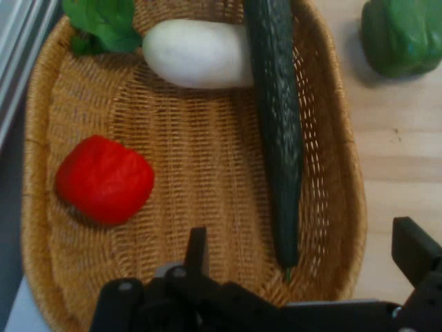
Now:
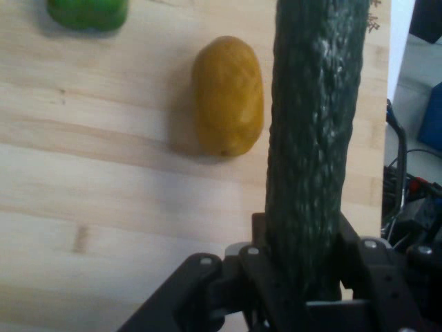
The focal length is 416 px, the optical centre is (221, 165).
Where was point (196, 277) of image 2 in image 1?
out of view
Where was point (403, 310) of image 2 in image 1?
on the gripper
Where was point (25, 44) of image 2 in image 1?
[354, 97]
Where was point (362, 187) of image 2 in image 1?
out of view
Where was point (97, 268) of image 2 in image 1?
out of view
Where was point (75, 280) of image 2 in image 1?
out of view
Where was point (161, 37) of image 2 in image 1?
out of view
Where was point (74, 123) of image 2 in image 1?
[413, 155]
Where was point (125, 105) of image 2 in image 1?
out of view
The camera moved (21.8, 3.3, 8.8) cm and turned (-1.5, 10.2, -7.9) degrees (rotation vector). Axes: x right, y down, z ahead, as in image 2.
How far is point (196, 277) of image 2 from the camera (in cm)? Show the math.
Same point in image 1: out of view, so can't triangulate
Estimated depth ≈ 12.4 cm
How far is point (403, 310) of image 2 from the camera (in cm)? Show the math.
Same point in image 1: it moves with the camera, so can't triangulate
Estimated depth ≈ 9.8 cm
